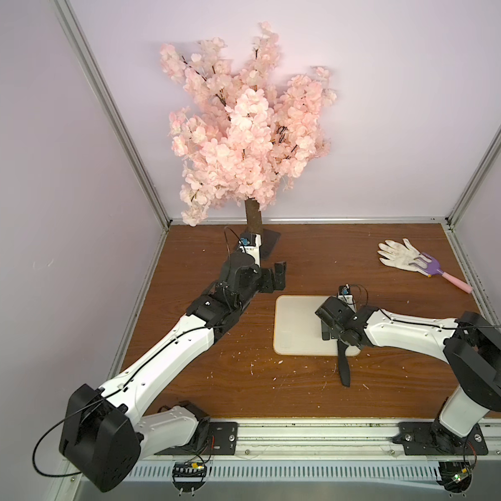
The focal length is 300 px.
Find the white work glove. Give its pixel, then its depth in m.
(393, 253), 1.123 m
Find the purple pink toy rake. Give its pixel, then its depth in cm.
(433, 269), 106.5 cm
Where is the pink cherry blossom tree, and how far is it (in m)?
(240, 158), 0.659 m
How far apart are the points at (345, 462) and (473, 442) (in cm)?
31.6
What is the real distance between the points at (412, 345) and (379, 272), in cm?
55.1
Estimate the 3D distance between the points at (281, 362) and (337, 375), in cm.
16.2
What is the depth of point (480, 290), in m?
1.083
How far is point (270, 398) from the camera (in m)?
0.819
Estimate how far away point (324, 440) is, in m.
0.761
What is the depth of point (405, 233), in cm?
120.8
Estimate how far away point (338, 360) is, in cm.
86.4
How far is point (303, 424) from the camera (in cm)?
78.1
